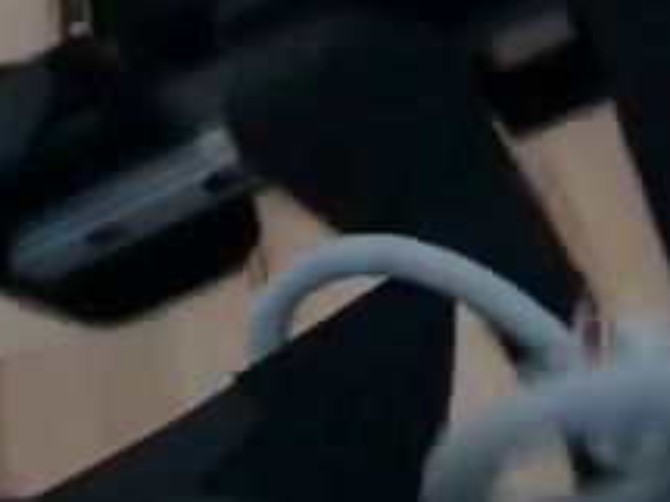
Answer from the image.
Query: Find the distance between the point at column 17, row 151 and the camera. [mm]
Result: 142 millimetres or so.
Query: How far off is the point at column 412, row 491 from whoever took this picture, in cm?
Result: That's 9.2 centimetres.
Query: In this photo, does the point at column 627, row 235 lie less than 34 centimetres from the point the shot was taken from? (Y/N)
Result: N.
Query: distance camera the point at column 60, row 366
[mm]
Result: The camera is 550 millimetres from the point at column 60, row 366.
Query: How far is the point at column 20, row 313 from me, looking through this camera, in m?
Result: It's roughly 0.569 metres from the lens.
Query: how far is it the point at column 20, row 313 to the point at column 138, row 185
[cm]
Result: It comes to 43.5 centimetres.
